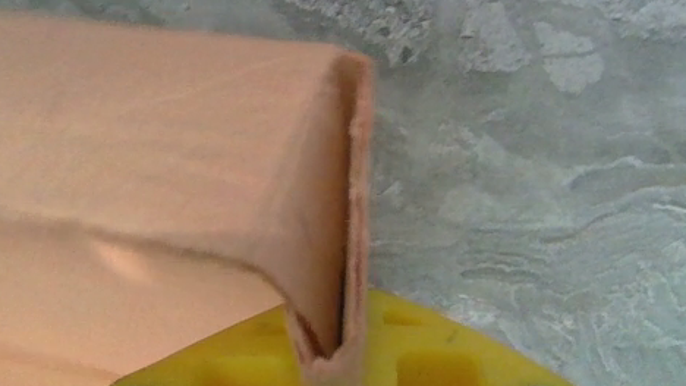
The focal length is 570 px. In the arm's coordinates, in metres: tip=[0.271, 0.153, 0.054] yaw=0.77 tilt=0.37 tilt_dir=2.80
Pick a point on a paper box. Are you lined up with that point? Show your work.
Paper box: pixel (12, 254)
Spot straight below the gripper: (363, 241)
Gap right in the picture: about -0.080 m
Gap up in the picture: about -0.001 m
Picture right, in the arm's axes = (cos(yaw), sin(yaw)) = (cos(0.77), sin(0.77)) = (0.718, 0.696)
Picture up, in the arm's axes = (-sin(yaw), cos(yaw)) = (-0.696, 0.718)
Move = gap right * picture right + gap up * picture up = -0.080 * (0.718, 0.696) + (-0.001) * (-0.696, 0.718) = (-0.057, -0.056) m
New position = tip + move = (0.271, 0.153) + (-0.057, -0.056) = (0.214, 0.097) m
Length of the move = sqrt((-0.057)^2 + (-0.056)^2) = 0.080 m
Lined up (within 0.02 m)? 0.080 >= 0.02, so no
